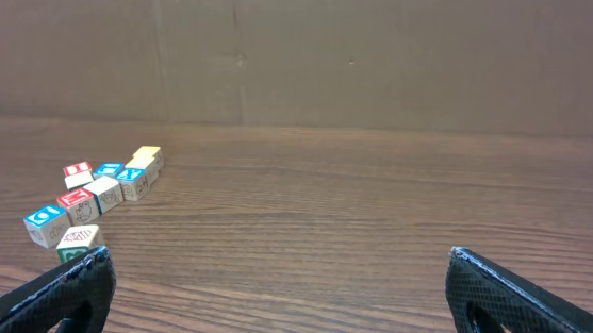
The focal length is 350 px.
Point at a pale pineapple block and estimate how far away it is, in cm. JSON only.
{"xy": [104, 187], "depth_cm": 41.5}
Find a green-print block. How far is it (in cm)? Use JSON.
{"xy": [66, 251], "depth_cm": 32.5}
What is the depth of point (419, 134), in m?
0.599
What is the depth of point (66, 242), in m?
0.330
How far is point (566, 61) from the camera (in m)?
0.526
